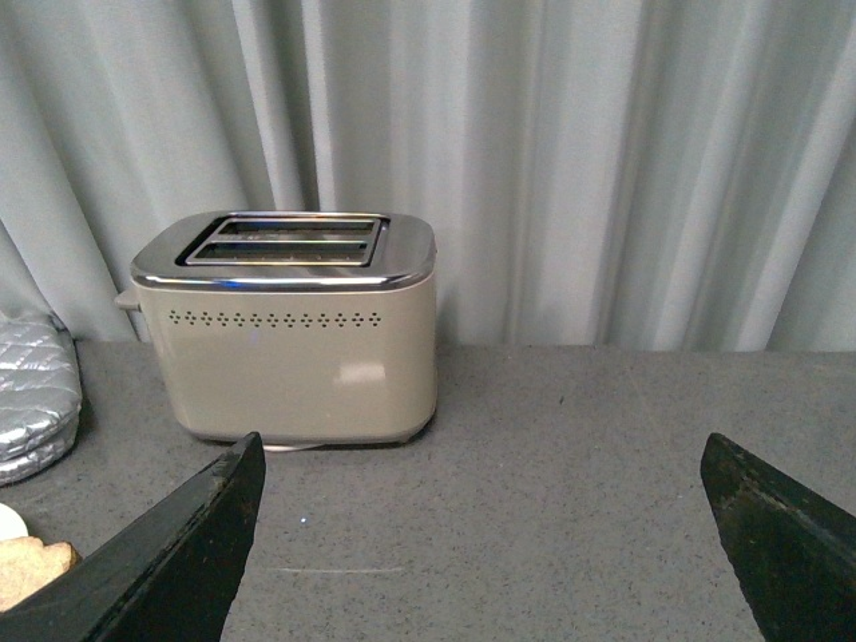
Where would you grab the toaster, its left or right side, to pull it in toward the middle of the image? right
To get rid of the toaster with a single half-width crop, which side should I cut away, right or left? left
